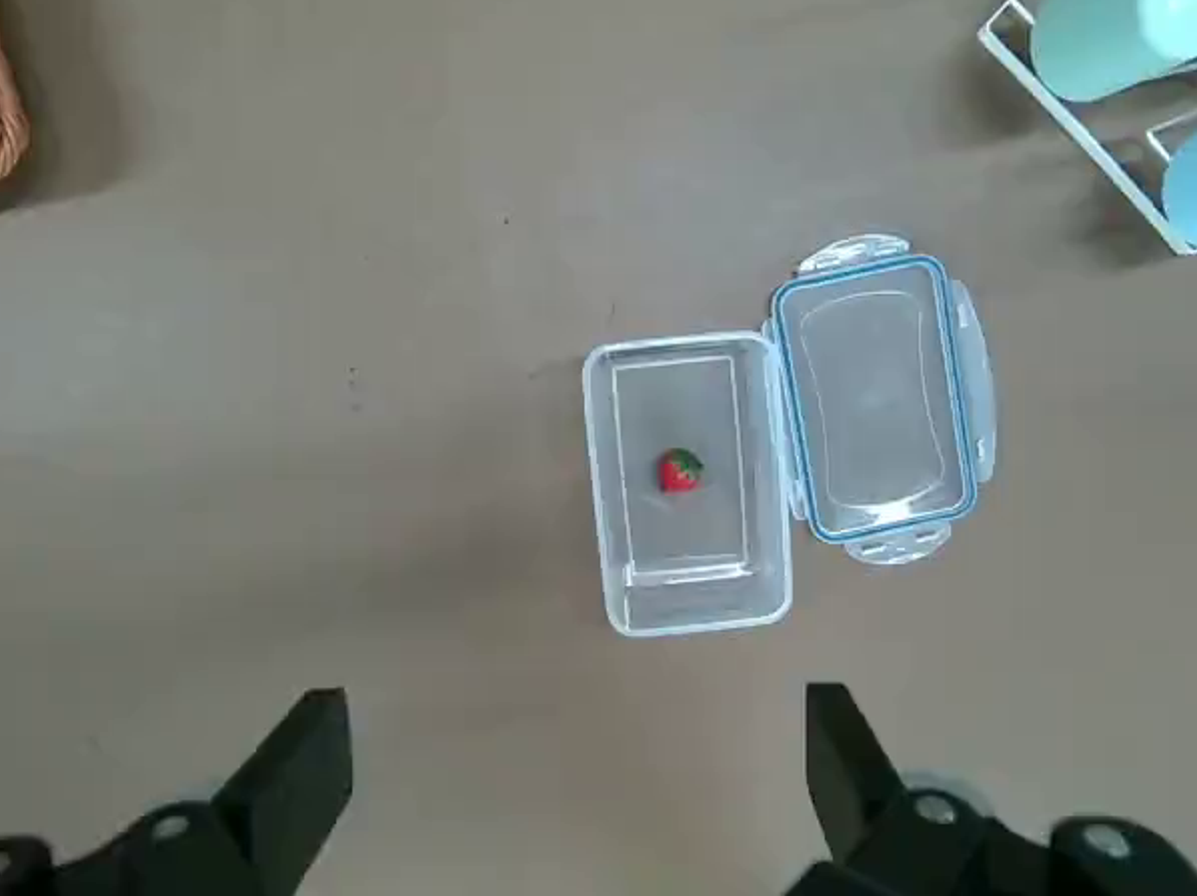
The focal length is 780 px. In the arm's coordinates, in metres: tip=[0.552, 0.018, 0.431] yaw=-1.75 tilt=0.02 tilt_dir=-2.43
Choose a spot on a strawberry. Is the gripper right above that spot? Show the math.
Strawberry: pixel (679, 467)
Going straight down, the gripper lands at: (607, 419)
Gap right in the image: about 0.051 m
Gap up in the image: about -0.031 m
Image right, in the arm's axes = (cos(yaw), sin(yaw)) = (cos(-1.75), sin(-1.75)) = (-0.178, -0.984)
Image up, in the arm's axes = (-sin(yaw), cos(yaw)) = (0.984, -0.178)
Move = gap right * image right + gap up * image up = 0.051 * (-0.178, -0.984) + (-0.031) * (0.984, -0.178) = (-0.040, -0.045) m
Goal = tip + move = (0.552, 0.018) + (-0.040, -0.045) = (0.512, -0.027) m
Distance to move = sqrt((-0.040)^2 + (-0.045)^2) = 0.060 m
Lined up (within 0.02 m)? 0.060 >= 0.02, so no
